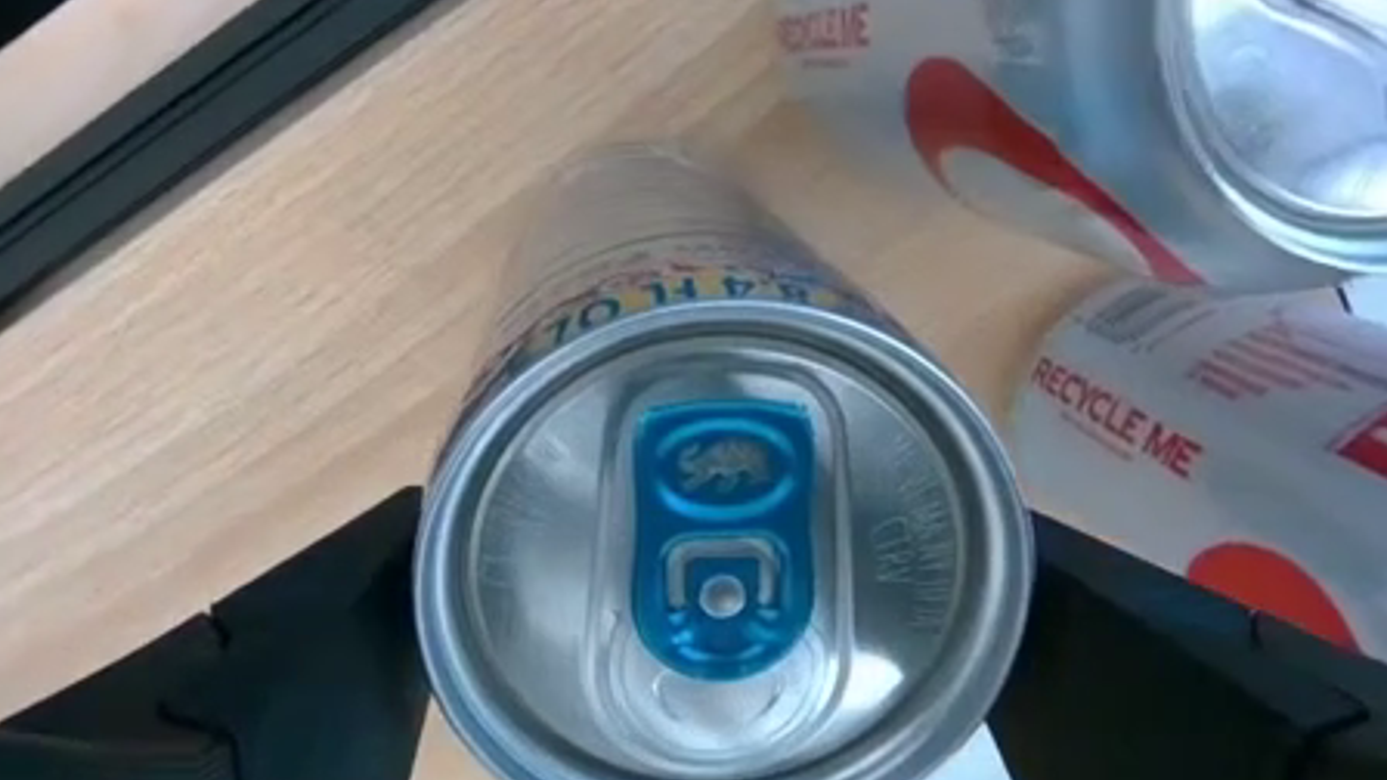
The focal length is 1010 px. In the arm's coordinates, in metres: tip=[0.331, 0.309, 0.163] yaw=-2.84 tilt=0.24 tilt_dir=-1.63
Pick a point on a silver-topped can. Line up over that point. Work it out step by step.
Silver-topped can: pixel (729, 555)
Where the gripper would land: (697, 535)
Error right in the picture ≈ -0.002 m
Error up in the picture ≈ 0.007 m
Picture right, in the arm's axes = (cos(yaw), sin(yaw)) = (cos(-2.84), sin(-2.84)) = (-0.955, -0.297)
Picture up, in the arm's axes = (-sin(yaw), cos(yaw)) = (0.297, -0.955)
Move = error right × picture right + error up × picture up = -0.002 × (-0.955, -0.297) + 0.007 × (0.297, -0.955) = (0.004, -0.006) m
Target = tip + move = (0.331, 0.309) + (0.004, -0.006) = (0.335, 0.303) m
Distance to move = √(0.004² + (-0.006)²) = 0.007 m
Lined up to begin with (within 0.02 m)? 0.007 < 0.02, so yes
